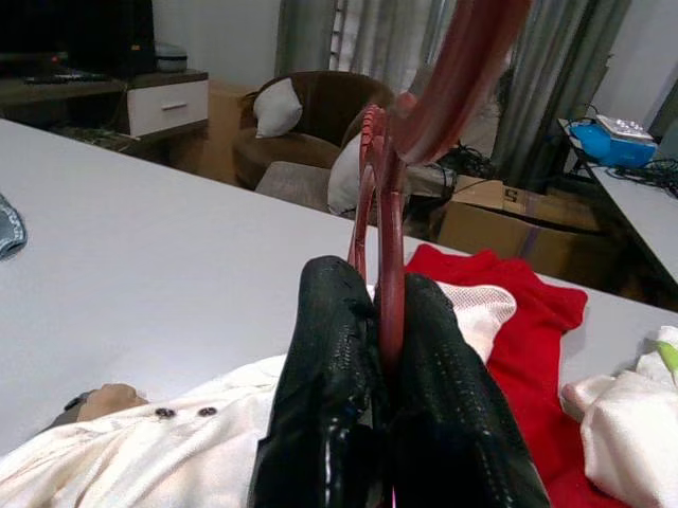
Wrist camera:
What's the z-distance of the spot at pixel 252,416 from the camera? About 24.4 cm.
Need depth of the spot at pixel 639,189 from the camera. About 101.7 cm.
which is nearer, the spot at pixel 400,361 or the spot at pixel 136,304 The spot at pixel 400,361.
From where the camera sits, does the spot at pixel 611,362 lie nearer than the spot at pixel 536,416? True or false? False.
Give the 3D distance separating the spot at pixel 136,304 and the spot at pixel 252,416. About 24.7 cm.
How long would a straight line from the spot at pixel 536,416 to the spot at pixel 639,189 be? About 93.3 cm.
